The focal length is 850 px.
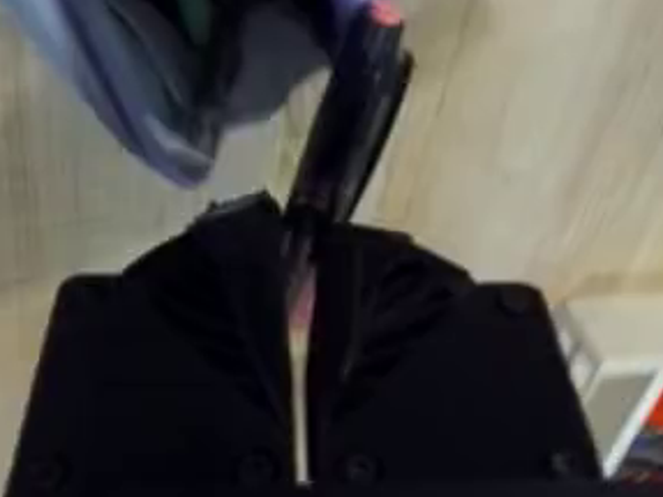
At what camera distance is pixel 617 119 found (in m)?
0.357

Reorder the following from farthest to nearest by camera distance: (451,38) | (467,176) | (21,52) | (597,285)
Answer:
(597,285) → (467,176) → (451,38) → (21,52)

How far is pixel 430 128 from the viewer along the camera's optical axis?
33.6cm

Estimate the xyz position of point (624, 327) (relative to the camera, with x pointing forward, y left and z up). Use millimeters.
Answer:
(420, -142, -37)

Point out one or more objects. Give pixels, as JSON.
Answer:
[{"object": "slim black stick pen", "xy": [343, 137]}]

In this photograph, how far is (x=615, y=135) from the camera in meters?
0.362

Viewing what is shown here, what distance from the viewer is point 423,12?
29.9cm

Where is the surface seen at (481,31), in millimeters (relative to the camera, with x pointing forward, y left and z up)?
(311, -56, 81)

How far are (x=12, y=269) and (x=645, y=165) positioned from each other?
0.899ft

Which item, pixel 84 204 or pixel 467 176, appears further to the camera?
pixel 467 176

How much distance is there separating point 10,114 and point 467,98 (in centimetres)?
17.1

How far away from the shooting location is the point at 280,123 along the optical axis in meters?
0.317

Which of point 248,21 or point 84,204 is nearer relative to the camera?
point 248,21

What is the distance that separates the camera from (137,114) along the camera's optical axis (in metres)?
0.213

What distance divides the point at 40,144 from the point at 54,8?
0.113m

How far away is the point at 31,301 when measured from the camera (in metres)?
0.349

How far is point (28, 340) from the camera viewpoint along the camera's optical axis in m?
0.365

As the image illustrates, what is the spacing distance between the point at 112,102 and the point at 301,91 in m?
0.110
